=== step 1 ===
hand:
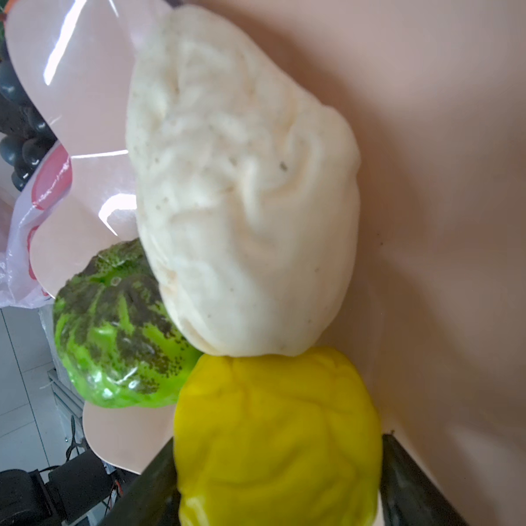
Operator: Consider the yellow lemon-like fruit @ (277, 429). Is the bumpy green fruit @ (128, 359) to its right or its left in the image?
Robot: Left
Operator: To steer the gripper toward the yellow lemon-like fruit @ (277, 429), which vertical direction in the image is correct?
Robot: Up
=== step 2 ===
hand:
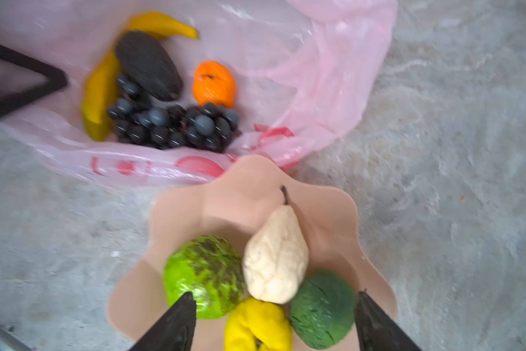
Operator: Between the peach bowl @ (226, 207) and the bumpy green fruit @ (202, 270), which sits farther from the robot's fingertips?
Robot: The peach bowl
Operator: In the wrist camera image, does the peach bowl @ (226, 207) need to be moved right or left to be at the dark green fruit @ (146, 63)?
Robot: Left
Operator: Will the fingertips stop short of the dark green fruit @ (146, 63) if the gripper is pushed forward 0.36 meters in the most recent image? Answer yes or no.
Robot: No
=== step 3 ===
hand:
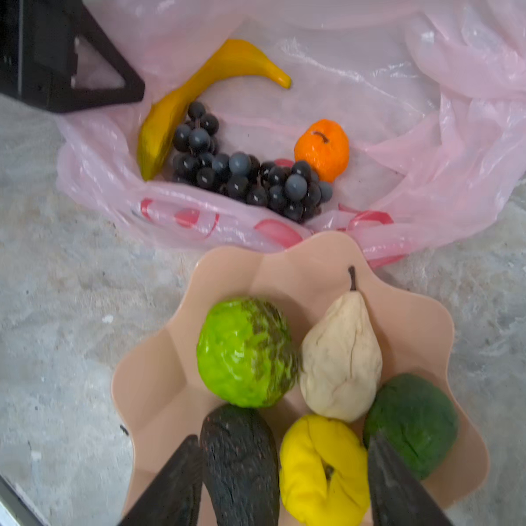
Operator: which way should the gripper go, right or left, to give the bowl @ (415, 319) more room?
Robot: Left
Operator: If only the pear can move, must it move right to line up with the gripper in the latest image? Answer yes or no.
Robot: No
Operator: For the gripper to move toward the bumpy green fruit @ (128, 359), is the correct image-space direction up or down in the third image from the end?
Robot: Up
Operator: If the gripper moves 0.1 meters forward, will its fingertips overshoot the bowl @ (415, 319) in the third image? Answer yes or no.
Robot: No
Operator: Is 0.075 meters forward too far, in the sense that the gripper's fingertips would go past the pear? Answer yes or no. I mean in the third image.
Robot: No
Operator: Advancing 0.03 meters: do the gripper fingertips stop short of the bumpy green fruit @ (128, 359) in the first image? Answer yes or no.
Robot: No
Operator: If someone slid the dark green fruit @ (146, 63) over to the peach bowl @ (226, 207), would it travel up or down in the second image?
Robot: Down
